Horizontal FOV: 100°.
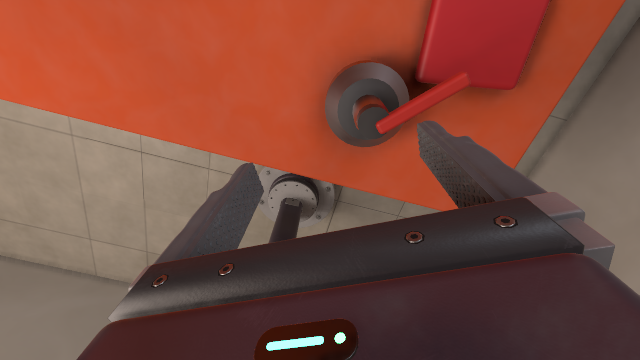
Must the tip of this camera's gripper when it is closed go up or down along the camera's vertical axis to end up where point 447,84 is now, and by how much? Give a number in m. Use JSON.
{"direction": "up", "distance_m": 0.071}

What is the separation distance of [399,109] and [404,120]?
1.1cm

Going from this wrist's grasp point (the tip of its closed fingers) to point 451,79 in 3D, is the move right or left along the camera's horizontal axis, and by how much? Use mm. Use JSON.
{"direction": "right", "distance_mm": 106}

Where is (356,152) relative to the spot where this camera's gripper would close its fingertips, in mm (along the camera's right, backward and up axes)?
(42, -204, 25)

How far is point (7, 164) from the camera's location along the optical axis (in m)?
1.263

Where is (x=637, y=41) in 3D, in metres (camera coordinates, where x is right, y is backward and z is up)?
(1.025, -0.878, 0.447)

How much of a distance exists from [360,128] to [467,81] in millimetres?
101

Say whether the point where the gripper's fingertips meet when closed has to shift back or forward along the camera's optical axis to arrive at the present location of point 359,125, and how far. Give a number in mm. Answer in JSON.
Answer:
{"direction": "forward", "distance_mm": 80}

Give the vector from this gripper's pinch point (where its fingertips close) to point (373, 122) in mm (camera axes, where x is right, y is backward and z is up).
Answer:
(42, -78, 42)

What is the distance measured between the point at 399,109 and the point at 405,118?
10 mm

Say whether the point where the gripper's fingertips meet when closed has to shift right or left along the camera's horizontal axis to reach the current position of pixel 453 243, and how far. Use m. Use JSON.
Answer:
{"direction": "right", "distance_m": 0.020}

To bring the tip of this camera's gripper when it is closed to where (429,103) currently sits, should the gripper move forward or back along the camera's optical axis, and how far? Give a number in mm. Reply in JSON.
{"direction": "forward", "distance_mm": 64}

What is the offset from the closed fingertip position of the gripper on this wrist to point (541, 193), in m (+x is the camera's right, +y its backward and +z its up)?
(0.058, 0.101, -0.018)

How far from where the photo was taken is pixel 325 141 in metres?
0.383

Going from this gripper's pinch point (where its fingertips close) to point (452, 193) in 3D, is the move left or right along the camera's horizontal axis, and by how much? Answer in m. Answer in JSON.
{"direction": "right", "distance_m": 0.052}

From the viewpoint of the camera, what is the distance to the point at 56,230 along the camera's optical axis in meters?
1.435

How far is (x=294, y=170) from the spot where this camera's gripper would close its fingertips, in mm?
227

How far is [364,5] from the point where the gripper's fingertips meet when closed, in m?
0.224

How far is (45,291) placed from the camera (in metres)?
1.435

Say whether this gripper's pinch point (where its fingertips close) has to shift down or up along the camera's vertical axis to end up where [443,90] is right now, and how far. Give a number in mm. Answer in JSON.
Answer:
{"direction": "up", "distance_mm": 66}
